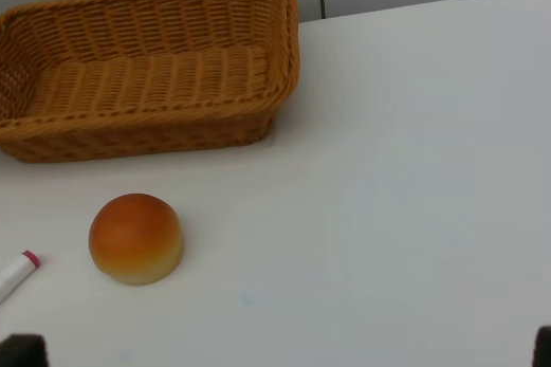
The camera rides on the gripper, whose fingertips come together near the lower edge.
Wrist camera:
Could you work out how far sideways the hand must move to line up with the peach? 9.5 cm to the left
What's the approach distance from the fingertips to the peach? approx. 29.4 cm
